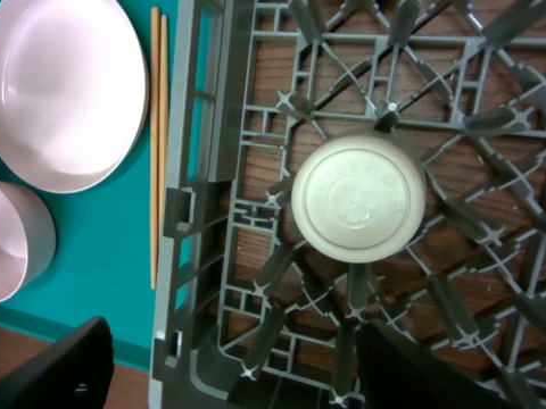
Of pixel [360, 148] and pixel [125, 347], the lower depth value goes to pixel [360, 148].
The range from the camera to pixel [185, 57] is nineteen centimetres.
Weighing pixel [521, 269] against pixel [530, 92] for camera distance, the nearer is pixel [530, 92].
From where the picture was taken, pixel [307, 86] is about twenty-seven centimetres away.
